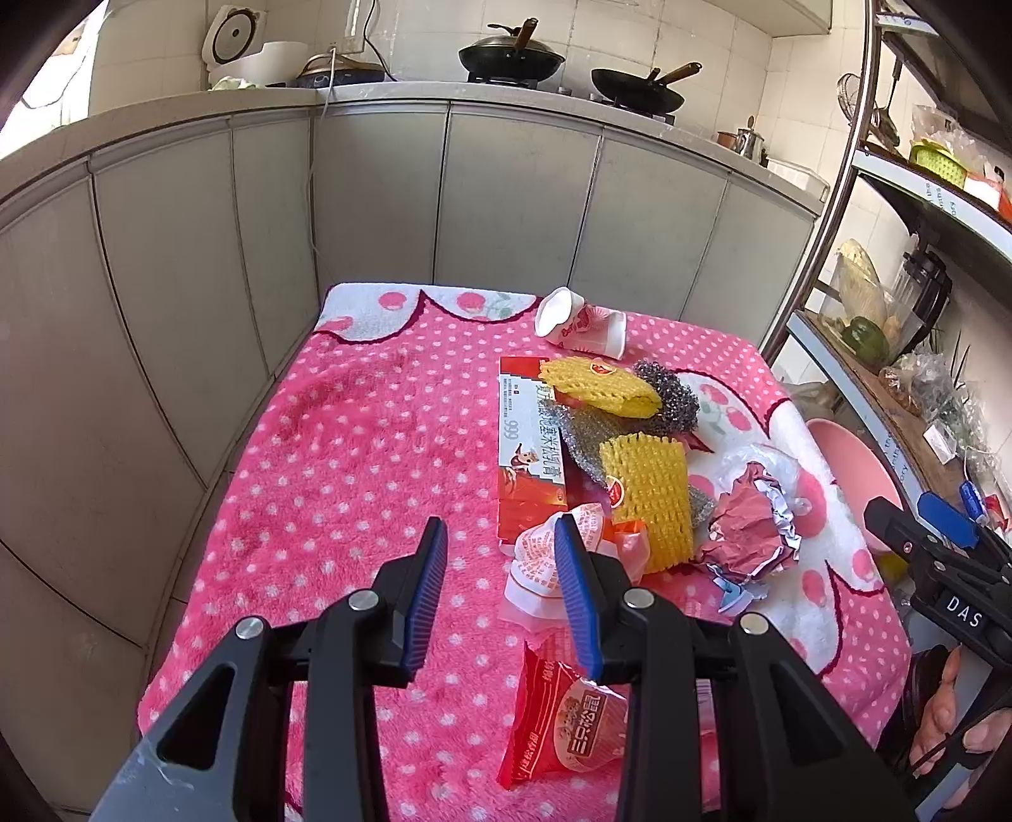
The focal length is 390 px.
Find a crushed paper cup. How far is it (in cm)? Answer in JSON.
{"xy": [567, 320], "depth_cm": 33.5}
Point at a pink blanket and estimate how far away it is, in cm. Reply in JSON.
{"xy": [374, 437], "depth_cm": 25.7}
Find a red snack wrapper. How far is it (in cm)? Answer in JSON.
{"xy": [570, 723], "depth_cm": 11.2}
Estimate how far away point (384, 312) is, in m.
0.36
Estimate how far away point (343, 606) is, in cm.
7.2
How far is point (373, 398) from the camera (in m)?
0.28
